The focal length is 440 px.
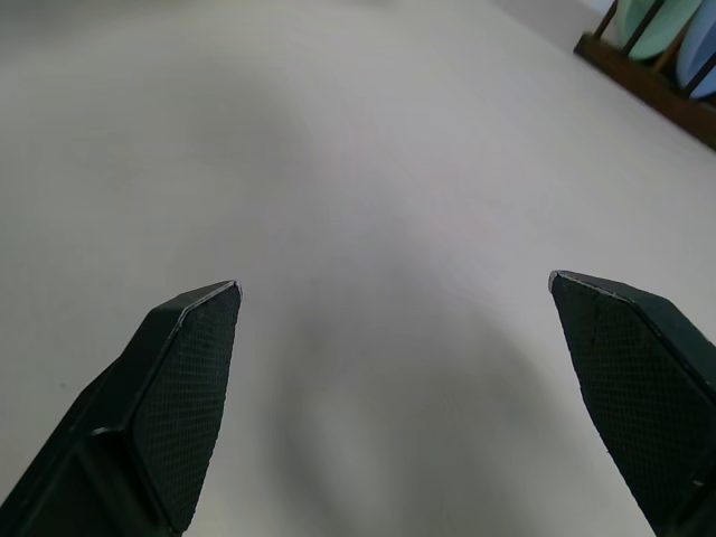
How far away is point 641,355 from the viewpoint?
70 mm

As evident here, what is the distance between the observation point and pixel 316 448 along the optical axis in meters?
0.14

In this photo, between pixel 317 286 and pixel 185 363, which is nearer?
pixel 185 363

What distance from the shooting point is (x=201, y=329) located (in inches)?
3.12

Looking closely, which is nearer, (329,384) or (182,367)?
(182,367)

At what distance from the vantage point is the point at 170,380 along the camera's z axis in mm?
66

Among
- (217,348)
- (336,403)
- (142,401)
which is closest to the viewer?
(142,401)

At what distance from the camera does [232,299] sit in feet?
0.32

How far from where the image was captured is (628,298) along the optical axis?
75mm

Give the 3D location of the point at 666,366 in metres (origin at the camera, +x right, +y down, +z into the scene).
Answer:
(0.046, 0.015, 0.064)

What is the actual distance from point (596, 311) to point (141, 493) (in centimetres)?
8.2

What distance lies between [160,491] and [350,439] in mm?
90

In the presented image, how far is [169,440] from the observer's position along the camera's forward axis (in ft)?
0.21

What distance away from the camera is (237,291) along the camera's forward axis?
0.10 meters

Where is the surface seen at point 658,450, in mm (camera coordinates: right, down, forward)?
(47, 28, 66)

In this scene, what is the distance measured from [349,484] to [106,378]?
9.6 centimetres

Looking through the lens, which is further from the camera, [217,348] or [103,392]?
[217,348]

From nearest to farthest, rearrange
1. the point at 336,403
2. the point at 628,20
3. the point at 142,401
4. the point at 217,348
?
the point at 142,401 < the point at 217,348 < the point at 336,403 < the point at 628,20

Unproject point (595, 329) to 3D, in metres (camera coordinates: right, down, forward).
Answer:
(0.047, 0.012, 0.084)

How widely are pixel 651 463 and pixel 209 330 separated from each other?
0.254 feet

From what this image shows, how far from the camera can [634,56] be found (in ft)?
1.38
